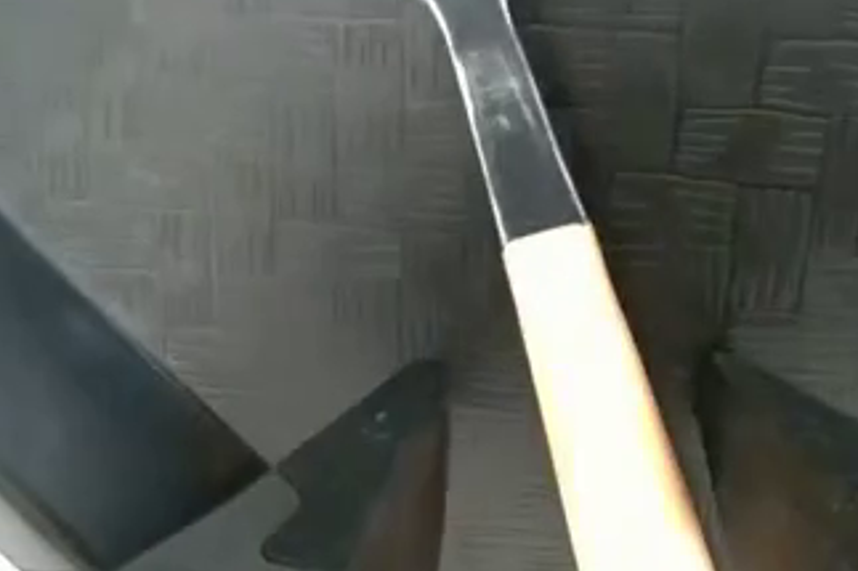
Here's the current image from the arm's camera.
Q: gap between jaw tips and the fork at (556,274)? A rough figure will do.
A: 2 cm
